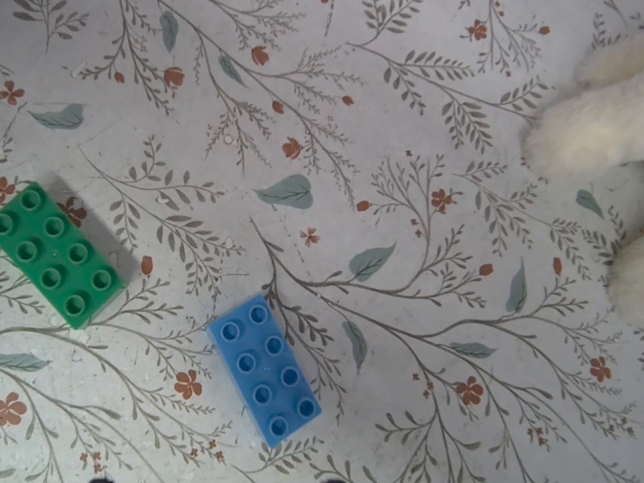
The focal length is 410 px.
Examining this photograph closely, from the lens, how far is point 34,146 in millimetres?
189

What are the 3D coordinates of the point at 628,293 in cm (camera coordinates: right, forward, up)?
(17.7, 30.2, -3.2)

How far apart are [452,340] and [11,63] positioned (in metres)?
0.289

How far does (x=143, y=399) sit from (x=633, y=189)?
34.1 cm

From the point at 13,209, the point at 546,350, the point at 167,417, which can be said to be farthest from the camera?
the point at 546,350

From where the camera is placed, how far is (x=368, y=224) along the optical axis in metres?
0.257

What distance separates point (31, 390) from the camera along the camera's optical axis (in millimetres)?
168

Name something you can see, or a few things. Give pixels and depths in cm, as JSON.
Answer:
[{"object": "light blue long brick", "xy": [264, 368], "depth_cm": 19.8}]

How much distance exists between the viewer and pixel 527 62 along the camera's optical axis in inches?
12.77

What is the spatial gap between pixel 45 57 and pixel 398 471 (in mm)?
290

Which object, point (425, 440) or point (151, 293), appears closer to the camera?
point (151, 293)

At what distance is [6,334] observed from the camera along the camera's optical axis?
168 mm

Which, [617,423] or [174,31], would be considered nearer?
[174,31]

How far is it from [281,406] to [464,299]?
132 millimetres

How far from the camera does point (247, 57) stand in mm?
246

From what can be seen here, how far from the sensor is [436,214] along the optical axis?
10.85 inches

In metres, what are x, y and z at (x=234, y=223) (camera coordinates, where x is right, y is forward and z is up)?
(-0.050, 0.225, 0.009)

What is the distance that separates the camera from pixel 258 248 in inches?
8.98
